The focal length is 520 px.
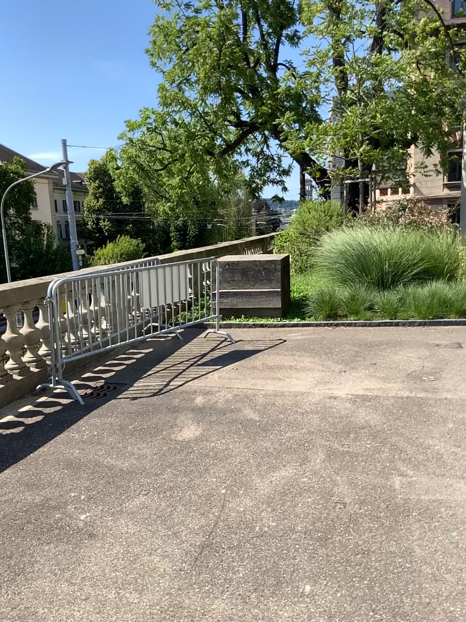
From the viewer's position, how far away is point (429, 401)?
161 inches

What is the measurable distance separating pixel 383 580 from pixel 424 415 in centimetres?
187

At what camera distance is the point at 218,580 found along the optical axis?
2.23m

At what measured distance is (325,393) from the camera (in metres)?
4.47

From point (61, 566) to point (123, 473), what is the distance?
3.04ft

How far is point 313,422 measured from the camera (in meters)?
3.87

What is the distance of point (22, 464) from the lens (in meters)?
3.54

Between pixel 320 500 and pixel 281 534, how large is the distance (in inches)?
14.7

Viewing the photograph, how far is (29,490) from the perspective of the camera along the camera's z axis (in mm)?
3162

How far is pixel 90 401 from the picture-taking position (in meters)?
4.75

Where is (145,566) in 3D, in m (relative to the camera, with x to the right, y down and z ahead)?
(-0.40, 1.20, 2.36)

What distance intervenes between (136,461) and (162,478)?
0.34 m

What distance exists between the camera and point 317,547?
2420 mm

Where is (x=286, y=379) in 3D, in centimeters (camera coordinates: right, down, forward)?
(53, 72, 499)

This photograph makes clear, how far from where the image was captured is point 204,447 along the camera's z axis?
362 centimetres

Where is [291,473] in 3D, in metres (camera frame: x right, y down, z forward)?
(0.36, 1.03, 3.14)

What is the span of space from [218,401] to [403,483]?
1.96 meters
